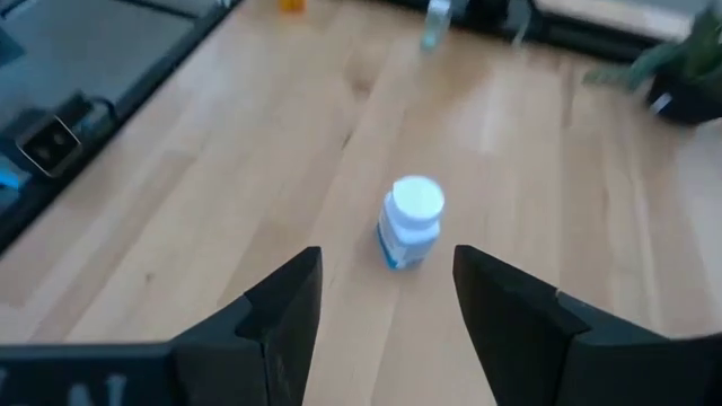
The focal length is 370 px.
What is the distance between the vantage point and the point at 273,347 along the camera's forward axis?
0.207 ft

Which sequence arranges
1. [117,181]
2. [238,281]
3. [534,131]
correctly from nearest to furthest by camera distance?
[238,281] → [117,181] → [534,131]

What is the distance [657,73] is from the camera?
1.535 feet

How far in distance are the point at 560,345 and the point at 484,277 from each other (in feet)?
0.093

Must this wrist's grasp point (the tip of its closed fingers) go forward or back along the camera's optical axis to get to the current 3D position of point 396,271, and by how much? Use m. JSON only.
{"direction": "forward", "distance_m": 0.222}

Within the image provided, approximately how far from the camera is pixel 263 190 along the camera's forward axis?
36.5 centimetres

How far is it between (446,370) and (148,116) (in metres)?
0.397

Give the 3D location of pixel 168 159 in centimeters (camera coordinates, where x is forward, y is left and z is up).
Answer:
(37.6, 19.6, 4.2)

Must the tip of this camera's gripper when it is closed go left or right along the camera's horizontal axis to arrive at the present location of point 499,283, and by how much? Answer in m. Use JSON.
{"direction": "right", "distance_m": 0.021}

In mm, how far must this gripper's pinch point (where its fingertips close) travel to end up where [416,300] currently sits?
223

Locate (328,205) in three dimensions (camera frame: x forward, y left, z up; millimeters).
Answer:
(362, 30, -6)

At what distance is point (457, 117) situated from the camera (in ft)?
1.465

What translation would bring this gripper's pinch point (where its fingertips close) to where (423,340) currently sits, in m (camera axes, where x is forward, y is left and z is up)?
(0.192, -0.042, -0.097)

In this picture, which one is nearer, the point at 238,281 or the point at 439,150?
the point at 238,281

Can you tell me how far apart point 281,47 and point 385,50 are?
14.1cm

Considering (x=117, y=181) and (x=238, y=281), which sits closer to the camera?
(x=238, y=281)

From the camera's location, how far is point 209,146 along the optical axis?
39.0 centimetres

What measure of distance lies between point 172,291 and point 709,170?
600mm

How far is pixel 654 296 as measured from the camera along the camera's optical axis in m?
0.340

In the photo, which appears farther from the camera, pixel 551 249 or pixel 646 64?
pixel 646 64

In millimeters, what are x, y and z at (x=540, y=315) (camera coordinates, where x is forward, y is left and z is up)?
(68, -34, -21)

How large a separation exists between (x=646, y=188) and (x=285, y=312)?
484mm

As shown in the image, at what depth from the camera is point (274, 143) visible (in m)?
0.399

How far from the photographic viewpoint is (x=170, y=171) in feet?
1.206

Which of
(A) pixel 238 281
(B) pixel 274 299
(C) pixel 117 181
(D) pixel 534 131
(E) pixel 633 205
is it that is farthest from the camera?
(D) pixel 534 131

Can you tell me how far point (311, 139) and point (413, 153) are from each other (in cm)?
11.4

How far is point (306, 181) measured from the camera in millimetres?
376
